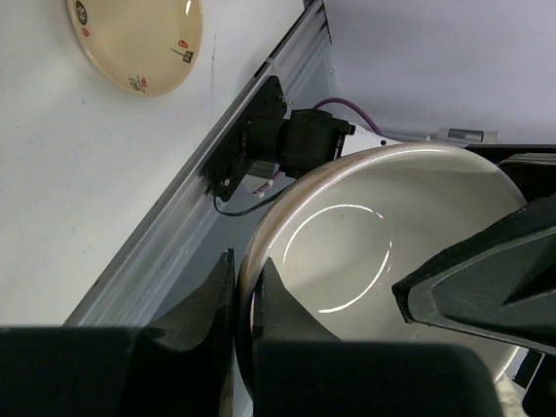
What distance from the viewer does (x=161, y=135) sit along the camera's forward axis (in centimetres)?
41.8

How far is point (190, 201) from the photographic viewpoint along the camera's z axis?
481 mm

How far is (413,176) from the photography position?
0.150m

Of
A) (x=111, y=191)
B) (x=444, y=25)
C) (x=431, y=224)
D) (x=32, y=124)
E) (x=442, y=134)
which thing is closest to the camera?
(x=431, y=224)

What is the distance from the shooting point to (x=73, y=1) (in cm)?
29.5

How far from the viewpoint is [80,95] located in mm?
327

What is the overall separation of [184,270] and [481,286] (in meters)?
0.434

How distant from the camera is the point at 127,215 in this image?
402mm

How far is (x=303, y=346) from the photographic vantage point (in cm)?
3.4

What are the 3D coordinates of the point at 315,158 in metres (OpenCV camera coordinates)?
(0.045, -0.060, 0.458)

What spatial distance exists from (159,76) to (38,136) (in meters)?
0.135

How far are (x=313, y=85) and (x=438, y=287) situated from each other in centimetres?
64.0

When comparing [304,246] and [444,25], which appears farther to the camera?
[444,25]

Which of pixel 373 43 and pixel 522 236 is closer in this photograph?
pixel 522 236

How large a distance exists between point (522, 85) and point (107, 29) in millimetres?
622

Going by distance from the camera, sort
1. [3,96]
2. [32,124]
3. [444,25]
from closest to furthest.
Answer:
1. [3,96]
2. [32,124]
3. [444,25]

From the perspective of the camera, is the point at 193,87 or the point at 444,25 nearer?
the point at 193,87

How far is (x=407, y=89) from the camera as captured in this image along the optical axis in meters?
0.724

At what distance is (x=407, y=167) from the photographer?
143mm

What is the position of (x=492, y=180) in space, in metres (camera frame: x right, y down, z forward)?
(0.076, -0.010, 0.137)

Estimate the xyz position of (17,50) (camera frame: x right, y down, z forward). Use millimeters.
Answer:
(-194, -118, 277)

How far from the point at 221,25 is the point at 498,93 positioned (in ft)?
1.585

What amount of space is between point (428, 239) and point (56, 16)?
1.046 feet
